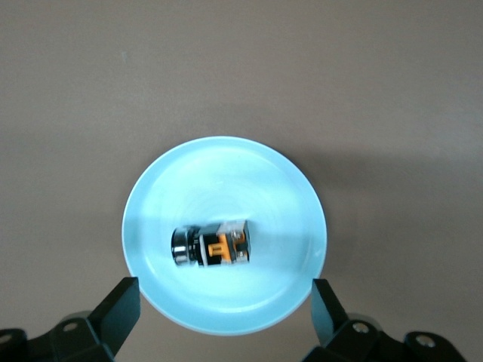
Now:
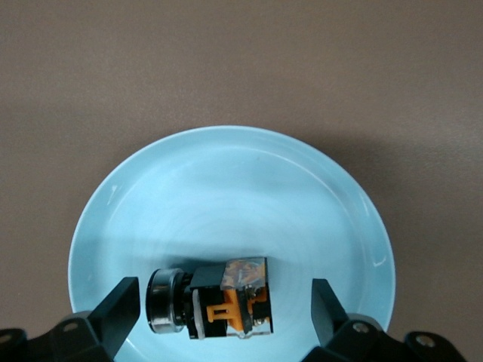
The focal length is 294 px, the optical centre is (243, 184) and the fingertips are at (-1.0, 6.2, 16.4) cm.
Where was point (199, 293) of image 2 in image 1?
[203, 237]
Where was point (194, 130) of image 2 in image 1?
[198, 139]
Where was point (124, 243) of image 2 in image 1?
[155, 213]
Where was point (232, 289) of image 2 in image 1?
[223, 234]
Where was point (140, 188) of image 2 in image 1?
[164, 178]
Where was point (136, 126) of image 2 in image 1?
[162, 138]
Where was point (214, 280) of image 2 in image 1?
[213, 230]
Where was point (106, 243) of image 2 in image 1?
[143, 214]
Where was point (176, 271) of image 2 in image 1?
[189, 228]
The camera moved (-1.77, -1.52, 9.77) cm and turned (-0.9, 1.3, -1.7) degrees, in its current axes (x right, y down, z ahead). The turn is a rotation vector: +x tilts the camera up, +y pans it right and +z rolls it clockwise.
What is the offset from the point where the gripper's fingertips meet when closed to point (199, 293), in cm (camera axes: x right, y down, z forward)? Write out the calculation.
In image 1: (203, 237)
Lens distortion: small
With the camera's turn undone = (203, 237) rotated by (0.9, -1.3, 1.7) degrees = (195, 231)
Parallax in y = 231 - 293 = -62 px
Pixels from centre = 231 - 184 = 47 px
Depth = (focal length * move down - pixels from centre * move ahead) / parallax = (294 * (-1.52) - 47 * 9.77) / (-62) = (-446.88 - 459.19) / (-62) = -906.07 / (-62) = 14.6 cm
Right of the camera = (x - centre x) * depth / focal length = (199 - 243) * 14.6 / 294 = -2.2 cm
Down from the camera = (y - centre y) * depth / focal length = (293 - 184) * 14.6 / 294 = 5.4 cm
Offset = (right, down, depth) - fingertips = (-2.2, 5.4, 14.6) - (-1.0, 6.2, 16.4) = (-1.2, -0.8, -1.8) cm
Between the fingers? yes
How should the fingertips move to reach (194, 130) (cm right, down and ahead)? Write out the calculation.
In image 1: (198, 139)
Lens distortion: small
With the camera's turn undone = (198, 139) rotated by (0.9, -1.3, 1.7) degrees = (192, 133)
Parallax in y = 133 - 130 = 3 px, too small to triangulate
Estimated depth ~ 15.5 cm
Right of the camera = (x - centre x) * depth / focal length = (194 - 243) * 15.5 / 294 = -2.6 cm
Down from the camera = (y - centre y) * depth / focal length = (130 - 184) * 15.5 / 294 = -2.8 cm
Offset = (right, down, depth) - fingertips = (-2.6, -2.8, 15.5) - (-1.0, 6.2, 16.4) = (-1.6, -9.0, -0.9) cm
Between the fingers? no
